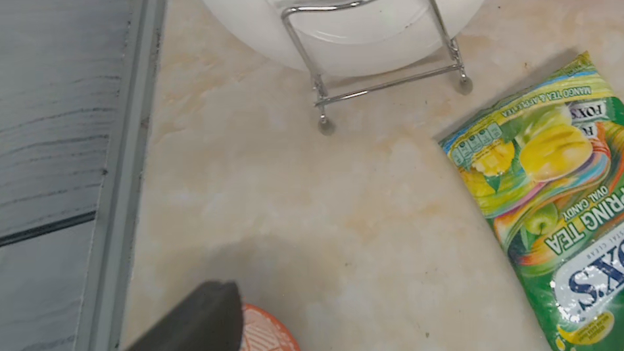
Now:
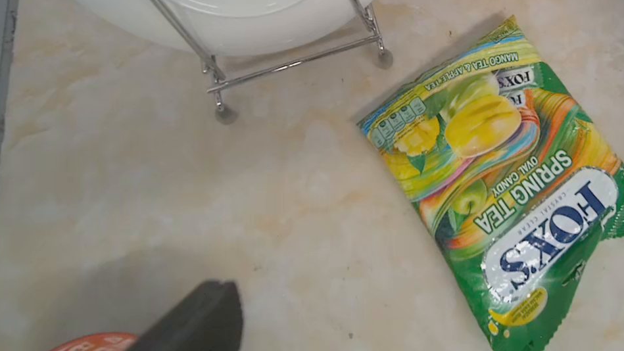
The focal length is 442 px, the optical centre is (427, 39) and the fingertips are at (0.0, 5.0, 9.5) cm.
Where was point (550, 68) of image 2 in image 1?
[622, 103]
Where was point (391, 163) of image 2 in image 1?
[469, 181]
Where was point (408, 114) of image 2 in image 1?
[485, 137]
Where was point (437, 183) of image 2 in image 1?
[511, 203]
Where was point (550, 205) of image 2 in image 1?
[619, 234]
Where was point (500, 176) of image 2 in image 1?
[571, 202]
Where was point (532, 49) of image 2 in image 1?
[605, 84]
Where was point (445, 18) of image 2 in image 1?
[521, 51]
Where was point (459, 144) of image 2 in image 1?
[533, 169]
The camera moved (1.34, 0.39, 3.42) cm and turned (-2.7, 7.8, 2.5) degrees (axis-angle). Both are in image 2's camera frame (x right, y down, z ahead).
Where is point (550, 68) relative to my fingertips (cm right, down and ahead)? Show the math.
Same point in image 1: (622, 103)
Lens distortion: small
Corrected for the turn = (622, 103) rotated by (2.7, -7.8, -2.5) degrees = (555, 72)
Parallax in x = 555 - 550 = 5 px, too small to triangulate
Depth ≈ 30.3 cm
Right of the camera = (x - centre x) · depth / focal length = (550 - 427) · 30.3 / 442 = 8.4 cm
Down from the camera = (y - centre y) · depth / focal length = (68 - 39) · 30.3 / 442 = 2.0 cm
Offset = (right, down, depth) - fingertips = (8.4, 2.0, 30.3) - (0.0, 5.0, 9.5) = (8.4, -3.0, 20.8) cm
Would closing now pinch that exact spot? no
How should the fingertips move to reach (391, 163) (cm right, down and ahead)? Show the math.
Same point in image 1: (469, 181)
Lens distortion: small
Corrected for the turn = (469, 181) rotated by (2.7, -7.8, -2.5) degrees = (414, 157)
Parallax in x = 414 - 391 = 23 px
Pixels from centre = 414 - 427 = -13 px
Depth = (focal length · move right - pixels from centre · move ahead) / parallax = (442 · 1.34 - (-13) · 3.42) / 23 = (592.28 - (-44.46)) / 23 = 636.74 / 23 = 27.7 cm
Right of the camera ≈ -2.3 cm
Down from the camera ≈ 7.3 cm
Offset = (right, down, depth) - fingertips = (-2.3, 7.3, 27.7) - (0.0, 5.0, 9.5) = (-2.3, 2.3, 18.2) cm
Would closing now pinch that exact spot? no
